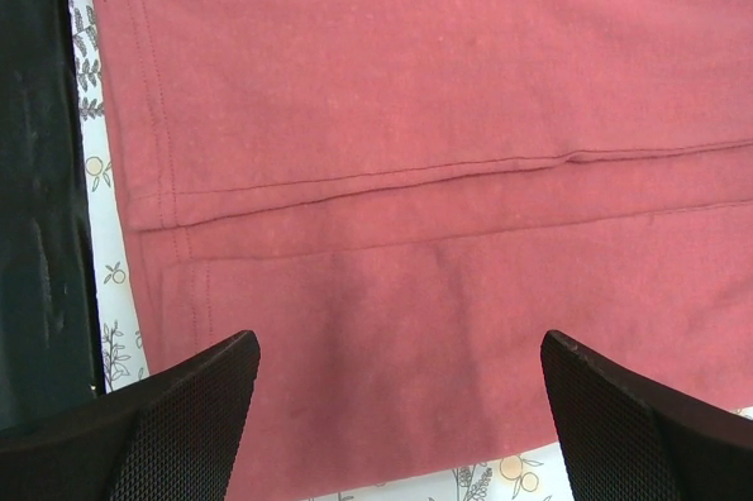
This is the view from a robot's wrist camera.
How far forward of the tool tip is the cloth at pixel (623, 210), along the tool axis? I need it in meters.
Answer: About 0.094m.
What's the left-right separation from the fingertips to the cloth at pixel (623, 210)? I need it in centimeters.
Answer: Estimate: 10.5cm right.
